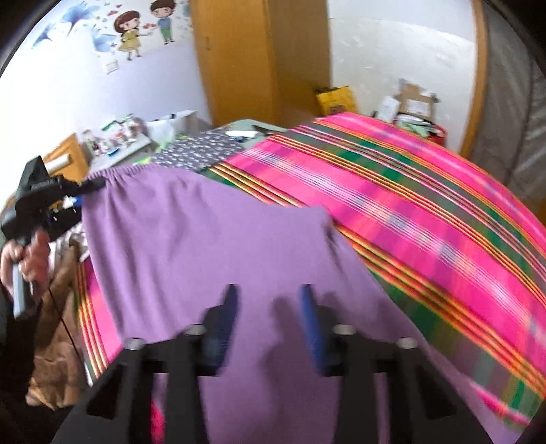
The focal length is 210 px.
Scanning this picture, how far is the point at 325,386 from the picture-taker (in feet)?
0.374

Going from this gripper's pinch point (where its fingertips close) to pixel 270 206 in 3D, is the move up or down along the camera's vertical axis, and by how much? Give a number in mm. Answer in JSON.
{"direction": "up", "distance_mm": 65}

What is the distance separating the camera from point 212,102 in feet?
4.210

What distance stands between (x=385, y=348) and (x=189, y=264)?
0.591 feet

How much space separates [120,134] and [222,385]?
1451 millimetres

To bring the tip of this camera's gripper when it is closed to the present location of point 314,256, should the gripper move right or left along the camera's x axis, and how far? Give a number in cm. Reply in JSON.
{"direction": "right", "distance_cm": 3.4}

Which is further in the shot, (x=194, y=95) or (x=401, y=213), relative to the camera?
(x=194, y=95)

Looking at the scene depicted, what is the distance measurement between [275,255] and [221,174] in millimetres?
193

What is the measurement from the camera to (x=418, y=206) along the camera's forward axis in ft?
0.752

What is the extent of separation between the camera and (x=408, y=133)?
0.396 meters

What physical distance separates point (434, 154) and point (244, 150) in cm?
39.6

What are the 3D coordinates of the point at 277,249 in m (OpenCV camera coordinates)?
(0.004, 0.013, 0.186)

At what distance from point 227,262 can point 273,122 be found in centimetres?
109.9

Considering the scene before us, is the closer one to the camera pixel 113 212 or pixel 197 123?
pixel 113 212

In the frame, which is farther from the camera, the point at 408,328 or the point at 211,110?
the point at 211,110

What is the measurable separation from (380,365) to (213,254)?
17.0 cm

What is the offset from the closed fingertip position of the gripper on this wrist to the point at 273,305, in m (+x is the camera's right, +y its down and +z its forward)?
(0.000, 0.018, 0.028)

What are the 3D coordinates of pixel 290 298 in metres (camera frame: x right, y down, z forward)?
(0.014, 0.049, 0.158)

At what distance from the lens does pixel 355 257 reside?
0.178m

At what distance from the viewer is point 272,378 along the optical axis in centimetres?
12.2

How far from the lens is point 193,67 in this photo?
1165 millimetres

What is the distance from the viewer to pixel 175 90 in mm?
1199

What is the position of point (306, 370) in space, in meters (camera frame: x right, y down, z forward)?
(0.023, 0.095, 0.124)

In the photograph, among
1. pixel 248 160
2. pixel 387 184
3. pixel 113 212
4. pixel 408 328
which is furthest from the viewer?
pixel 248 160

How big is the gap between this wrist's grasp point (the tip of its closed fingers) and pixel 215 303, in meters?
0.064

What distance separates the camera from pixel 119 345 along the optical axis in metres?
0.145

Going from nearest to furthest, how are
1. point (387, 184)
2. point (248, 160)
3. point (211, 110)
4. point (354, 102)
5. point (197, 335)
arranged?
point (197, 335), point (387, 184), point (248, 160), point (354, 102), point (211, 110)
